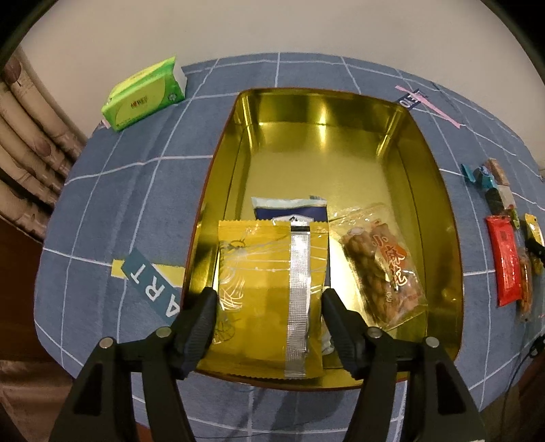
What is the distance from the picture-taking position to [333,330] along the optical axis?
0.09m

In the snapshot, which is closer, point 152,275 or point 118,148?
point 152,275

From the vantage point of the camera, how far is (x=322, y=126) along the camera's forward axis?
0.668 ft

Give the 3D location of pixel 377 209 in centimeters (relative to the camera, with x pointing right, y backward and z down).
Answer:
(9.3, -16.1, -2.1)

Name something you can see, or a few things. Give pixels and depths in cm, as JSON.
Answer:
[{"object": "gold-lined tin", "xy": [323, 112], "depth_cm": 18.8}, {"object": "yellow packet", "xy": [269, 265], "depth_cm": 12.2}, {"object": "green tissue pack", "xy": [146, 95], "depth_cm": 22.0}, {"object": "blue-and-white packet", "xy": [289, 213], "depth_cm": 15.0}]

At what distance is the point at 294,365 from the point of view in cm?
9.7

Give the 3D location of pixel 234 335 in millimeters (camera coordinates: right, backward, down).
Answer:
(-19, -105, 55)

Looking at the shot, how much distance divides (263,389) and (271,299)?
0.253 feet

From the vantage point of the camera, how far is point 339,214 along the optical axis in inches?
6.47

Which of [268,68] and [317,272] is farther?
[268,68]

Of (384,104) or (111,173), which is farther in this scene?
(111,173)

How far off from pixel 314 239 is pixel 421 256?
10.6 centimetres

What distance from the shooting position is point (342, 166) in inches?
7.21

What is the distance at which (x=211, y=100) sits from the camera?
0.798 feet

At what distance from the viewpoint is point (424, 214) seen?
147mm

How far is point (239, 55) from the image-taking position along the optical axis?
0.31 metres

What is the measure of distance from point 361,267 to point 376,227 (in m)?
0.03

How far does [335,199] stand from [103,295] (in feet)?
0.79
